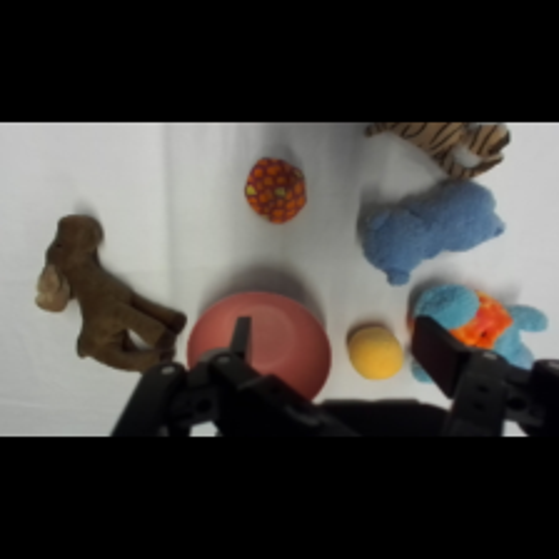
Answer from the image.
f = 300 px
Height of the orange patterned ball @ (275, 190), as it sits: 55 millimetres
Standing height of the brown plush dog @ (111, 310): 57 millimetres
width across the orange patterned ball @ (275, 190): 68 millimetres
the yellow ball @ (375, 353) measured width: 63 millimetres
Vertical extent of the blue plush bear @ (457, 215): 74 millimetres
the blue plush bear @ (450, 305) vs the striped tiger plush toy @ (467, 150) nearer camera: The striped tiger plush toy
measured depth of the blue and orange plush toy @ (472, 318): 346 millimetres
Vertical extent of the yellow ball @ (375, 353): 56 millimetres
